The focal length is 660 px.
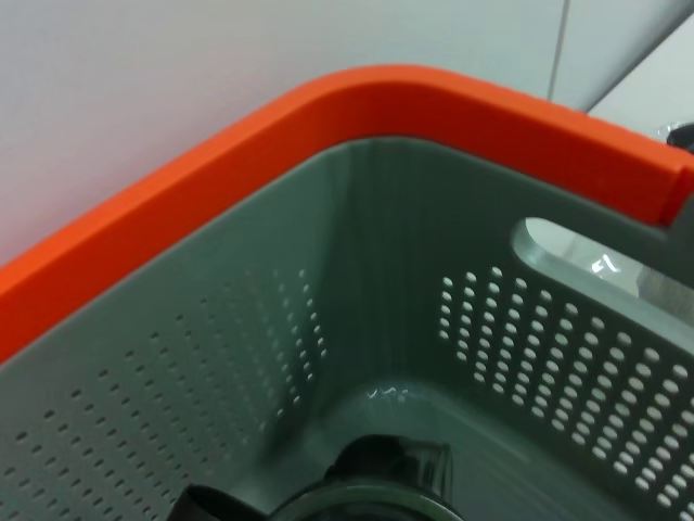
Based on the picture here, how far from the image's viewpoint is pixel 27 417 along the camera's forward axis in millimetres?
206

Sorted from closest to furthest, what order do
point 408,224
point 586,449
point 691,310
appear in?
point 691,310 < point 408,224 < point 586,449

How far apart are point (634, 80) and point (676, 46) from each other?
55mm

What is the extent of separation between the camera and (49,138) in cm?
18.5

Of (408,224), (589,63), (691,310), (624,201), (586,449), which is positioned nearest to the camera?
(624,201)

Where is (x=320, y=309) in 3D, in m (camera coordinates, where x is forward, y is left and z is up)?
(0.286, 0.008, -0.019)

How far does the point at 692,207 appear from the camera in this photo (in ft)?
0.599

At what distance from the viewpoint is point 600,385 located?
10.12 inches

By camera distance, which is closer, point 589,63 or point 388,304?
point 388,304

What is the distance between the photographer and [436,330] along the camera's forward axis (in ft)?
1.001

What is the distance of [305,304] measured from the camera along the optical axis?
277 mm

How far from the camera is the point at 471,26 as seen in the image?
312mm

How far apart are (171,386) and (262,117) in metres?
0.107

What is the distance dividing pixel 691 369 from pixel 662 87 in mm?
320

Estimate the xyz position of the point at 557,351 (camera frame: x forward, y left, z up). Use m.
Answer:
(0.261, -0.085, -0.034)

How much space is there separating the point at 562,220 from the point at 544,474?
15.6 centimetres

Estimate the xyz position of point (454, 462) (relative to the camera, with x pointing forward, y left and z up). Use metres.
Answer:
(0.326, -0.056, -0.097)

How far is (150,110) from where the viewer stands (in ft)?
0.668

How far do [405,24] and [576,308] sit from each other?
5.25 inches

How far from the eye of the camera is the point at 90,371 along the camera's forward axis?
21.4cm

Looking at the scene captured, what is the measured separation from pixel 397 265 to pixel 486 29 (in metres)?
0.132

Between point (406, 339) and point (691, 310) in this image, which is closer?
point (691, 310)

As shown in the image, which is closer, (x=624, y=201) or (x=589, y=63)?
(x=624, y=201)
